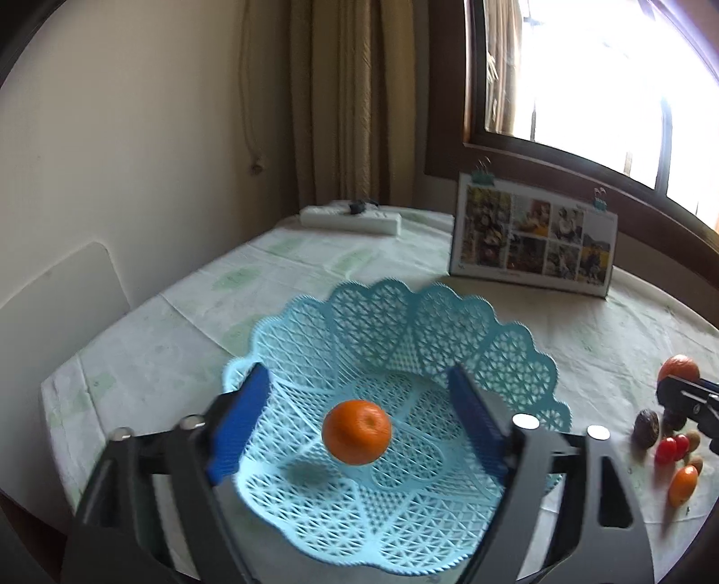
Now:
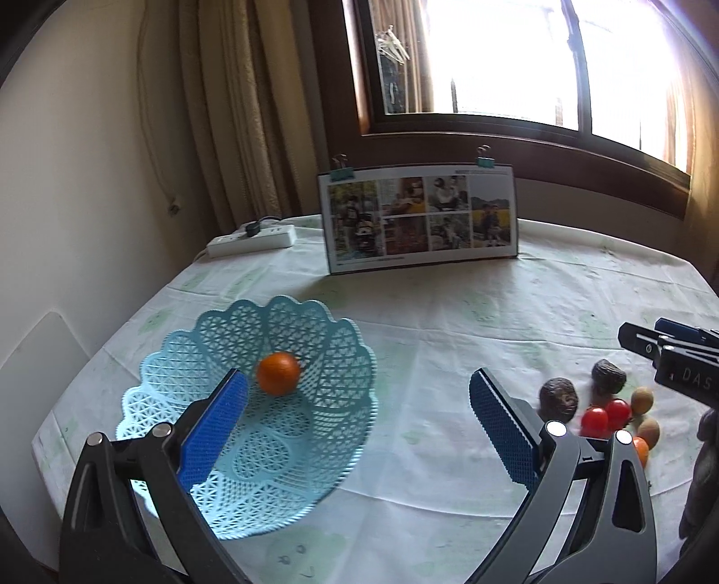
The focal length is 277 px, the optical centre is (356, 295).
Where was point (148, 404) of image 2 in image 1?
hidden
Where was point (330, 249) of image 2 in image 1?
[455, 249]
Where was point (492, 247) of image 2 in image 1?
[590, 284]
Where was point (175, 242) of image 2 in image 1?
[250, 204]
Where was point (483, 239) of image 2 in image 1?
[585, 275]
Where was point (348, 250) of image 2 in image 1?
[473, 255]
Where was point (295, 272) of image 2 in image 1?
[409, 263]
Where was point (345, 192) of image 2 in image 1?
[483, 197]
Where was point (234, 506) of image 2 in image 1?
[390, 523]
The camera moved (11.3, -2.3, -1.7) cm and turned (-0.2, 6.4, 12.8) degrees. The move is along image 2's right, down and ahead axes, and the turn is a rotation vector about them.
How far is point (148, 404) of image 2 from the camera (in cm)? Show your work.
Match in image 1: hidden, so can't triangulate
Estimated depth: about 17.9 cm
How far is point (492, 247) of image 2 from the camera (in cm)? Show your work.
Match in image 1: (590, 284)
Lens distortion: too large to triangulate
Estimated depth: about 37.5 cm
